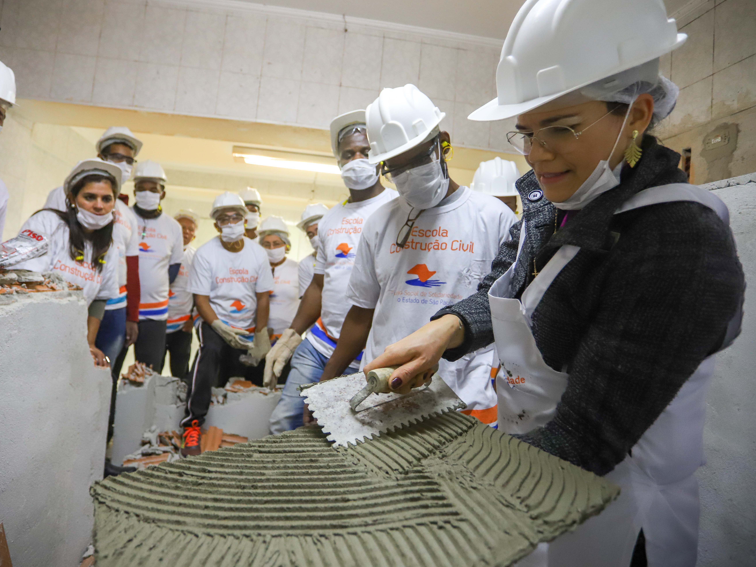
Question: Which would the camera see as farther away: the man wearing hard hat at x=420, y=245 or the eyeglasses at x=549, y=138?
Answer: the man wearing hard hat

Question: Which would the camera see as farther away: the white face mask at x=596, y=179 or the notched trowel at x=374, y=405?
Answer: the notched trowel

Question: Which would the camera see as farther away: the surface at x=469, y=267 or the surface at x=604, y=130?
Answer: the surface at x=469, y=267

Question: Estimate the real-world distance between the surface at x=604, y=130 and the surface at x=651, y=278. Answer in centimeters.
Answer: approx. 21.7 cm

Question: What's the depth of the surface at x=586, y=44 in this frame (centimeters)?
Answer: approx. 70.7 cm

